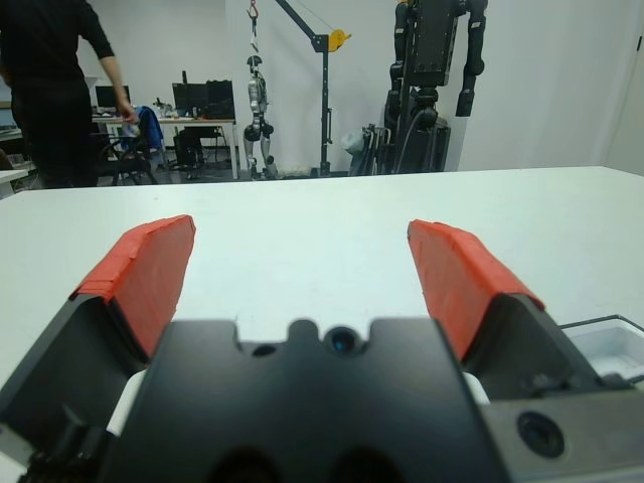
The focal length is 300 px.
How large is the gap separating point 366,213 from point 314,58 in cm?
266.1

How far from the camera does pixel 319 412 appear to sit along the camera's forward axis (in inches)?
1.90

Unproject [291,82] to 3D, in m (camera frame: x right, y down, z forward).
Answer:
(-0.115, -1.552, 2.722)

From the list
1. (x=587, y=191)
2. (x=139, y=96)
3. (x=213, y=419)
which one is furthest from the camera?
(x=139, y=96)

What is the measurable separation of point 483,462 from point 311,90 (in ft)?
10.151

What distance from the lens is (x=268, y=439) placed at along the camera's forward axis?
45 mm

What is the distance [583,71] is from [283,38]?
2.290m

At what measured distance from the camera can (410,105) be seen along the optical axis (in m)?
1.720

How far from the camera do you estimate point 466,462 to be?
1.65 inches

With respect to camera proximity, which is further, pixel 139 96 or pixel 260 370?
pixel 139 96

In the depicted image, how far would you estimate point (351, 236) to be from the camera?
422 millimetres

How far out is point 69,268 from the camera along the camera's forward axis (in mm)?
356

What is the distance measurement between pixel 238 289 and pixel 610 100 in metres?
3.164

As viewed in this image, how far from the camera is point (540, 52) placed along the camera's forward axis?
6.833ft

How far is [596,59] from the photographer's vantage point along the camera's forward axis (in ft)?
6.691

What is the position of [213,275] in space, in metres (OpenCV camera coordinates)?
(-0.098, 0.023, 0.328)

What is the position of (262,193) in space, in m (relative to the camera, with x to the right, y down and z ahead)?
(-0.095, -0.137, 0.684)

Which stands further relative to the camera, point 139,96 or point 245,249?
point 139,96

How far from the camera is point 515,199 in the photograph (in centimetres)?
56.1

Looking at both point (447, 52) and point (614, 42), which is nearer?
point (447, 52)

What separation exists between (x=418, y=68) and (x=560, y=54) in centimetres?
137.2

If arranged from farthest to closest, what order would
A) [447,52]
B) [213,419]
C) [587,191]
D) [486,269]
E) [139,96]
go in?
[139,96] → [447,52] → [587,191] → [486,269] → [213,419]

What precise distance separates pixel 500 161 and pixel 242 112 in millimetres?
2268
